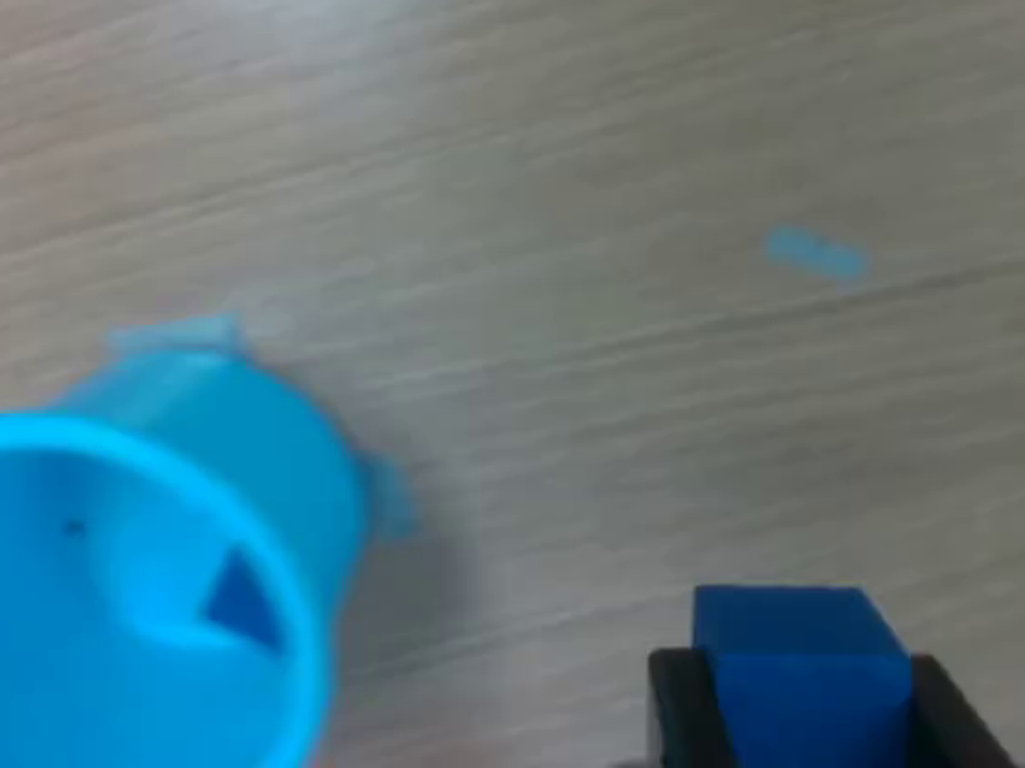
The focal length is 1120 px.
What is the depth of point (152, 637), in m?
0.30
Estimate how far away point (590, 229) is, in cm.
27.1
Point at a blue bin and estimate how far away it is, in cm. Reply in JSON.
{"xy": [174, 514], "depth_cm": 29.4}
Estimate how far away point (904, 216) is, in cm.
26.5
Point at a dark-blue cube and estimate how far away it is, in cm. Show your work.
Position in the image: (811, 667)
Edges: (713, 677), (911, 677)
Size in pixels = 911 - 713 = 198 px
True size ~ 2.4 cm
Distance = focal length * true size / size in pixels = 1120 * 2.4 / 198 = 13.6 cm
